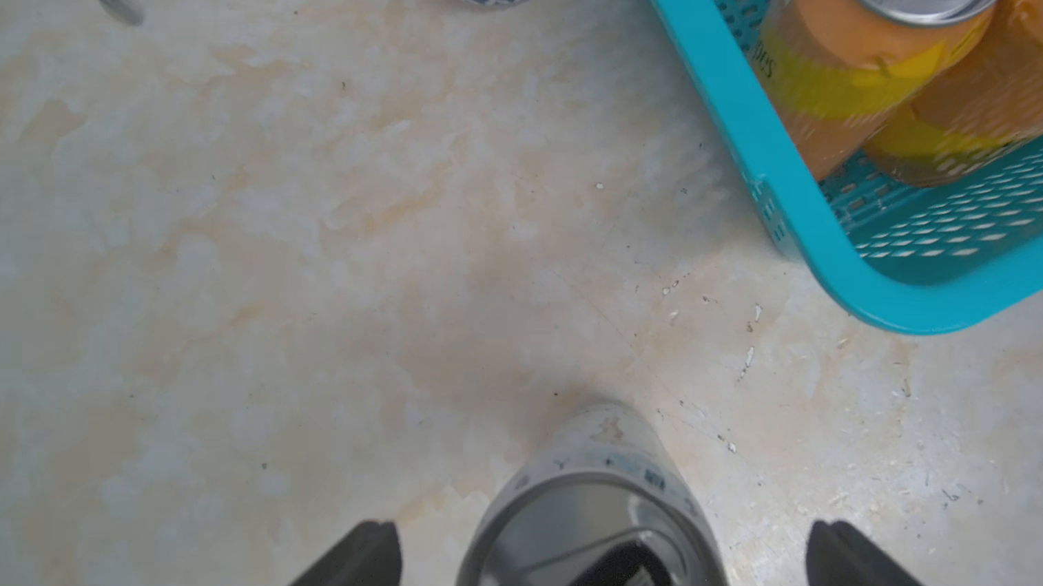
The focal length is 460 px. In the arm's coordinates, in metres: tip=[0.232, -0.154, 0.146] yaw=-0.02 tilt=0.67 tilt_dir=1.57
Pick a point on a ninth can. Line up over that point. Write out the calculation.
Ninth can: at (592, 550)
Where the gripper would land: (588, 531)
Offset right in the image ≈ 0.001 m
Offset up in the image ≈ -0.001 m
Image right, in the arm's axes = (cos(yaw), sin(yaw)) = (cos(-0.02), sin(-0.02)) = (1.000, -0.020)
Image up, in the arm's axes = (-sin(yaw), cos(yaw)) = (0.020, 1.000)
Move = offset right × image right + offset up × image up = 0.001 × (1.000, -0.020) + (-0.001) × (0.020, 1.000) = (0.001, -0.001) m
Target = tip + move = (0.232, -0.154) + (0.001, -0.001) = (0.233, -0.155) m
Length of the move = √(0.001² + (-0.001)²) = 0.001 m
Lined up already (within 0.02 m)? 0.001 < 0.02, so yes
